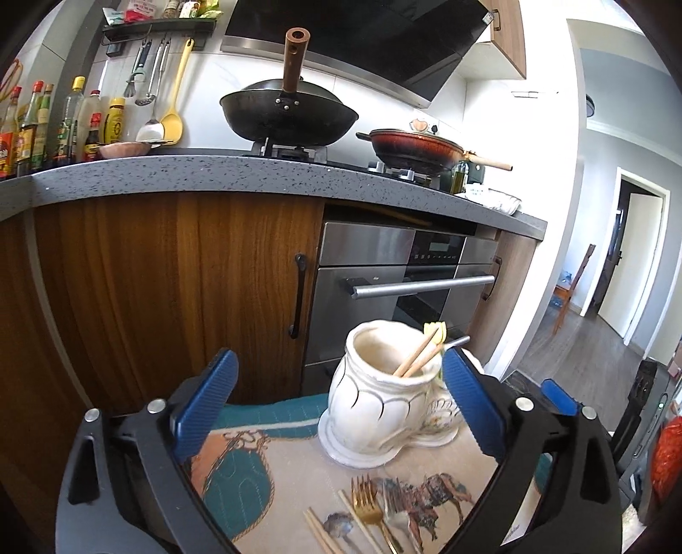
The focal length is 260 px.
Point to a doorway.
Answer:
(631, 255)

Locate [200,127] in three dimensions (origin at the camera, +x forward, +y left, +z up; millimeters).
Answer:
(658, 440, 490)

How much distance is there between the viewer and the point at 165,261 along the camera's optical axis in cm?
30.2

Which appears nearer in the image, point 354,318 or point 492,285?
point 354,318

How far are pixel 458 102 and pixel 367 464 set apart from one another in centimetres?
157.4

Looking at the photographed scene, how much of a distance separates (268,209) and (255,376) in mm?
307

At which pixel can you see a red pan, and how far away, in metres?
[414,147], 0.675 metres

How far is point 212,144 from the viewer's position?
0.70 m

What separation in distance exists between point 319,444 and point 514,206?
1116mm

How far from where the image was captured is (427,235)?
525 mm

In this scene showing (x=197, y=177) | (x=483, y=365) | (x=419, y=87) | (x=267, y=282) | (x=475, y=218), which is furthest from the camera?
(x=483, y=365)

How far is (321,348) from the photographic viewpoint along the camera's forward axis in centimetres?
50.8

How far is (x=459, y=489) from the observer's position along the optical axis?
0.680ft

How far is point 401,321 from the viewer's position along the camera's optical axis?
598 mm

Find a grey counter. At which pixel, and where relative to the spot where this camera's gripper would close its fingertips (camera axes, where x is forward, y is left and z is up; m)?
(213, 174), offset (0.137, 0.146, 0.158)

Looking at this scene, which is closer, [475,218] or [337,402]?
[337,402]

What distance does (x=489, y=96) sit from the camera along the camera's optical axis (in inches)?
37.58

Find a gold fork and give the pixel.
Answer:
(369,507)

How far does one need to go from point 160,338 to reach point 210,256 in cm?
15.9

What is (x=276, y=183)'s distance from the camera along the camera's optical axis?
0.31m

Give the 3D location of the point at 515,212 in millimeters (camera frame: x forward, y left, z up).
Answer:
(972, -811, 305)

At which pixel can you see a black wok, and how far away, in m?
(290, 115), 0.460 m
